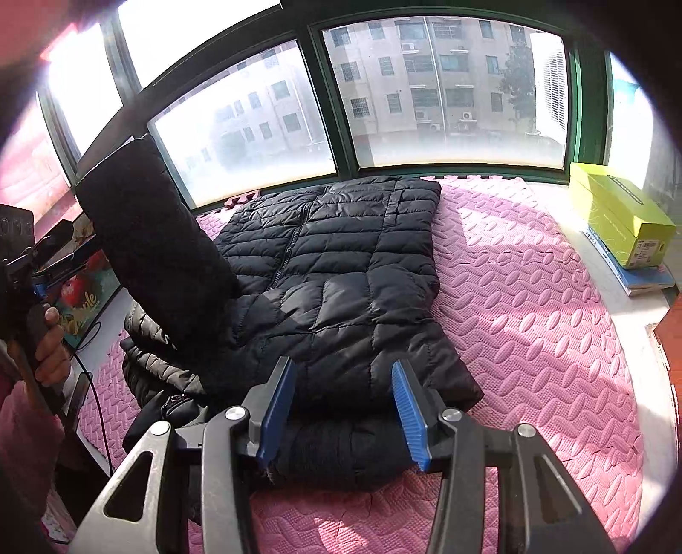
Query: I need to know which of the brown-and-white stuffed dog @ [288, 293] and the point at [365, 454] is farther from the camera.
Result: I don't see any brown-and-white stuffed dog in this image.
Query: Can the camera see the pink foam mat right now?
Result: yes
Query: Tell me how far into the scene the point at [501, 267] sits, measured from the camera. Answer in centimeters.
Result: 27.0cm
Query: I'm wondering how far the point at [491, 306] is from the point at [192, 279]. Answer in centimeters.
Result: 29.4cm
